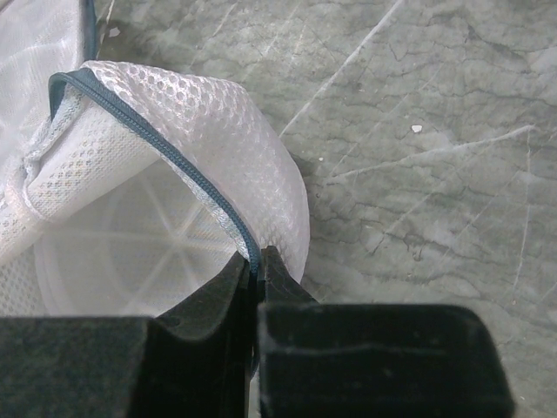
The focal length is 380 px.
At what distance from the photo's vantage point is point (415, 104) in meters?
0.178

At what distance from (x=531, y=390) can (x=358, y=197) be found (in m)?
0.111

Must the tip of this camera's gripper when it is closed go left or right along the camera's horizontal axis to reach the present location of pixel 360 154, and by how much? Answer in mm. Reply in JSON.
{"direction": "right", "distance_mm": 48}

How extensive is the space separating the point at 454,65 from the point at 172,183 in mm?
150

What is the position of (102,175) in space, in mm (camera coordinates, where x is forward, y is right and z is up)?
(138, -65, 12)

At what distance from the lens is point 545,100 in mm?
160

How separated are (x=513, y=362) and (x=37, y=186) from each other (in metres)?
0.204

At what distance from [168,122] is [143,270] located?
10.6cm

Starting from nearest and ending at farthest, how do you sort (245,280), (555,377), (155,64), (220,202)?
(245,280)
(220,202)
(555,377)
(155,64)

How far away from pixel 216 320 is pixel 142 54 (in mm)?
215

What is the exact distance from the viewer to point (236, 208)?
0.432 ft

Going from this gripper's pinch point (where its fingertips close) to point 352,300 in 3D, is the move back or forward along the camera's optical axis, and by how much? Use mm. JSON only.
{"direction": "forward", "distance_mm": 40}

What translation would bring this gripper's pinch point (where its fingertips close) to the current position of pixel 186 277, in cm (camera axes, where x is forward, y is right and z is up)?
(5.5, -4.2, -1.9)

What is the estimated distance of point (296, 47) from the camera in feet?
0.656

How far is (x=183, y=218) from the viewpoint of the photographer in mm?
205

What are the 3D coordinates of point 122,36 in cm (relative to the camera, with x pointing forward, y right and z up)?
(24.3, -10.2, 11.3)

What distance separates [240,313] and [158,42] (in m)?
0.205

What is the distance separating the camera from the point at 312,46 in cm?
19.7

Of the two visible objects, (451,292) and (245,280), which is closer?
(245,280)

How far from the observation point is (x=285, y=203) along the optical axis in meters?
0.149

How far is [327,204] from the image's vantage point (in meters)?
0.194

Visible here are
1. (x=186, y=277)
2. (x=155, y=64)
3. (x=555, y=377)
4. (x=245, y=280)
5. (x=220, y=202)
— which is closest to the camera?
(x=245, y=280)

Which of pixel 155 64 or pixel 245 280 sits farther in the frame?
pixel 155 64

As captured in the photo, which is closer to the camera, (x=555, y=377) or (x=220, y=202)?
(x=220, y=202)

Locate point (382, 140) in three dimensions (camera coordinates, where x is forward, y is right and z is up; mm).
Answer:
(184, 50, 33)

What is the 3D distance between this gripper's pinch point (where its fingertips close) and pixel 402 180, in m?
0.080

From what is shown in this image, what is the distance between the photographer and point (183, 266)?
0.672ft
